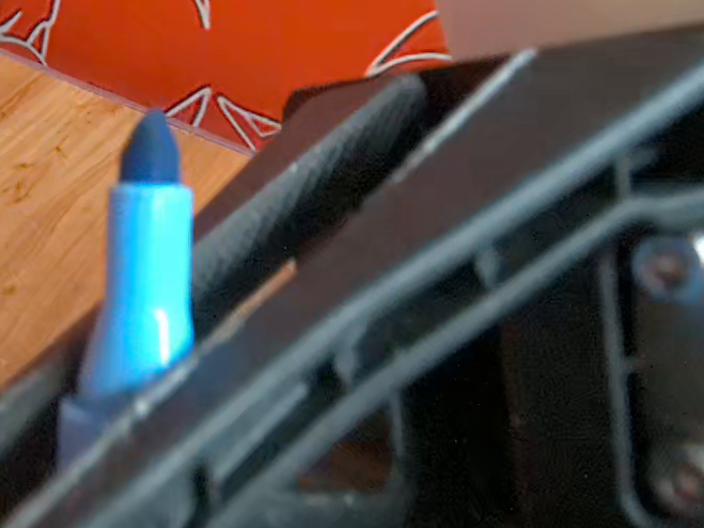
pixel (540, 448) compared to pixel (206, 67), nearer ... pixel (540, 448)
pixel (401, 0) compared to pixel (468, 3), nearer ... pixel (468, 3)
pixel (339, 30) compared to pixel (570, 343), nearer ... pixel (570, 343)
pixel (232, 39) z distance from camera ... 70.3 cm
